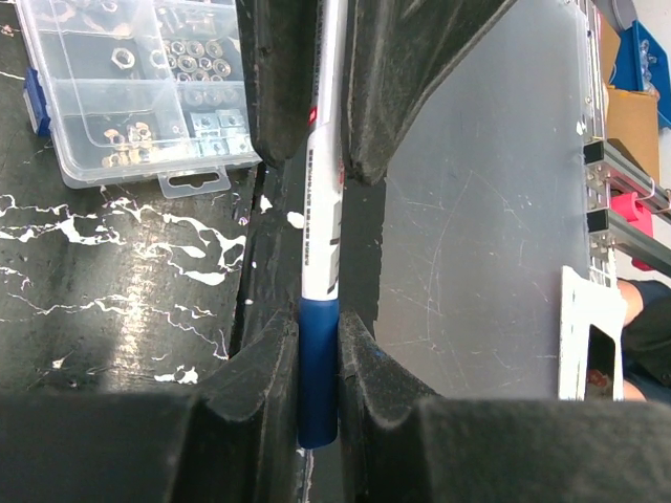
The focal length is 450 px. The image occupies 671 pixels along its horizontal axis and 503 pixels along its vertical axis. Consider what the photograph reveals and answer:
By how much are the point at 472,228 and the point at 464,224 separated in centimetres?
1.2

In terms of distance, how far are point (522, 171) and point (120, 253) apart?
47.7cm

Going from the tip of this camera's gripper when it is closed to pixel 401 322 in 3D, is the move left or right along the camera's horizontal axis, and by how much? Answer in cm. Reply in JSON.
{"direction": "right", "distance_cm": 6.3}

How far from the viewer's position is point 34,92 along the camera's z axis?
216 millimetres

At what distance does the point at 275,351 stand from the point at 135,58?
0.753ft

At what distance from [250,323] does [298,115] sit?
0.212 meters

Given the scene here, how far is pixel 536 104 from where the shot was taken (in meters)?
0.614

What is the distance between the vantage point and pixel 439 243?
1.456 feet

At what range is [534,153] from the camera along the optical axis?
1.937 feet

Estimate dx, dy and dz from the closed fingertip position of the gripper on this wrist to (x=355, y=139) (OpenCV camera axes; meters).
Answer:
(0.011, -0.045, -0.045)

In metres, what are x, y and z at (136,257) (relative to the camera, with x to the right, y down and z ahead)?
(-0.120, 0.004, 0.270)

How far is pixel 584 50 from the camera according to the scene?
2.464 feet

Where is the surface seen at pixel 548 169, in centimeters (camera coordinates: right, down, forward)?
(28.3, -10.9, 60.8)

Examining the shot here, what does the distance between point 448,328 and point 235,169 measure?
0.814ft

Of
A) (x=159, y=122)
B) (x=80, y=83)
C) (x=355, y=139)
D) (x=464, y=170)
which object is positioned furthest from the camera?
(x=464, y=170)

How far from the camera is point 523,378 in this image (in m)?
0.496

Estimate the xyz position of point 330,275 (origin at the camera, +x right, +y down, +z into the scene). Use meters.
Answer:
(-0.001, 0.006, 0.121)

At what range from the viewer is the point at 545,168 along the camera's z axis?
23.74 inches

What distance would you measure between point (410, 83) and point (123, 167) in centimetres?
18.3

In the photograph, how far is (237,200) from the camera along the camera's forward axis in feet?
1.042

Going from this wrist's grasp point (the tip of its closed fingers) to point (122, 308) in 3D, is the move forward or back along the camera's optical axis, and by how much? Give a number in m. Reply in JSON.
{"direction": "forward", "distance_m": 0.112}

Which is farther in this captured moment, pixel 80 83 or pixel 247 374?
pixel 80 83

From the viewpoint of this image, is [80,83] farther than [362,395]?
Yes

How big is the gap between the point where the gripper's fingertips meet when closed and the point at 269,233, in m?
0.191

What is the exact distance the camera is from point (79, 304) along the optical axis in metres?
0.247

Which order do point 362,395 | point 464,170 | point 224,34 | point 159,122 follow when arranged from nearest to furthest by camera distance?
point 362,395 → point 159,122 → point 224,34 → point 464,170

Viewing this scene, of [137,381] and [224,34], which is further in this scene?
[224,34]
